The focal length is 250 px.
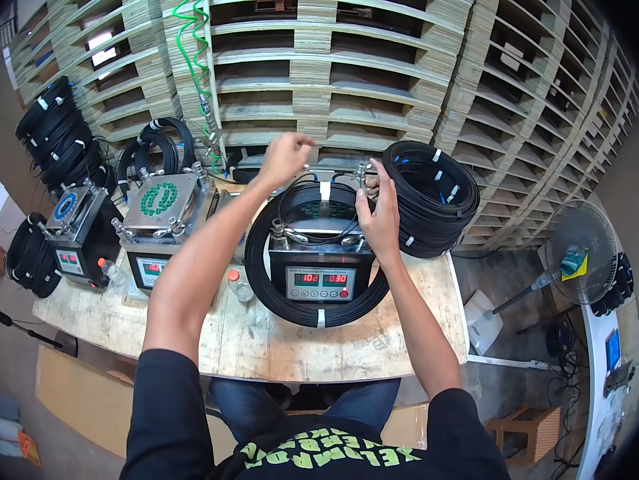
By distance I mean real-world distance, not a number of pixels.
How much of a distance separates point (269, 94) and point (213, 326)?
82.2 cm

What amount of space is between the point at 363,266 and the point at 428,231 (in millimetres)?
245

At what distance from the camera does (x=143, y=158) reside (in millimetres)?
821

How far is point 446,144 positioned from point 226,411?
1295mm

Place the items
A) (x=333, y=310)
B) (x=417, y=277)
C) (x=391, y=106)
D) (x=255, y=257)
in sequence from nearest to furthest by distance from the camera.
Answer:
(x=255, y=257) < (x=333, y=310) < (x=417, y=277) < (x=391, y=106)

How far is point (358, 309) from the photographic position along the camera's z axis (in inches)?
20.61

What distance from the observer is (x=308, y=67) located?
0.692 meters

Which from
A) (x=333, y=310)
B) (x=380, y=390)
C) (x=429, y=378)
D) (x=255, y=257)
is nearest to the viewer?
(x=429, y=378)

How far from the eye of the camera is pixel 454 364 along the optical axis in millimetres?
337

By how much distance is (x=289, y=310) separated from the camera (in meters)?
0.516

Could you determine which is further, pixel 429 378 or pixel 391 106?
pixel 391 106

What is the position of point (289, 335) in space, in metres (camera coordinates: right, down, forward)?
(-0.077, 0.252, 0.609)

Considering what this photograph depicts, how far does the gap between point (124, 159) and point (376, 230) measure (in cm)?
104.9

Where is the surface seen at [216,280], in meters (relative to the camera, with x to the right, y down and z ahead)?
(-0.131, 0.051, 0.289)

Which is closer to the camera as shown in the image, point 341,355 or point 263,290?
point 263,290

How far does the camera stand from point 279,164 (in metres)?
0.399

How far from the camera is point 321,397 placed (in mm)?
803

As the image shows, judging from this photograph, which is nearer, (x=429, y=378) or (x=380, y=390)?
(x=429, y=378)

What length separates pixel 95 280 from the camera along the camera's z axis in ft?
1.846

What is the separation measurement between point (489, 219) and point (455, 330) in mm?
1300

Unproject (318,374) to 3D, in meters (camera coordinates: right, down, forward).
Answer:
(0.002, 0.341, 0.557)

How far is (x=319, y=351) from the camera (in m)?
0.592

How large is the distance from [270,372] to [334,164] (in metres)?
0.890
